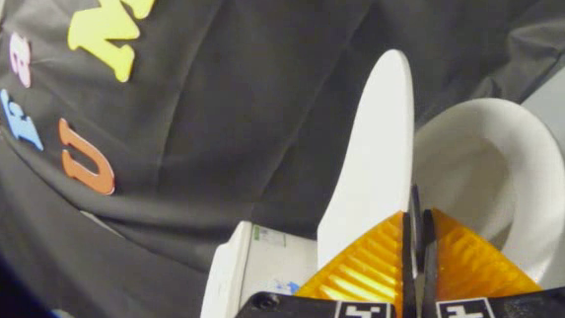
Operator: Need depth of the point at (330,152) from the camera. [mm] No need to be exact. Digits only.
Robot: 1060
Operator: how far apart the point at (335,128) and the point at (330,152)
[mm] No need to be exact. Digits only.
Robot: 104
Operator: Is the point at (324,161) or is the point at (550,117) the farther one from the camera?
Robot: point at (324,161)
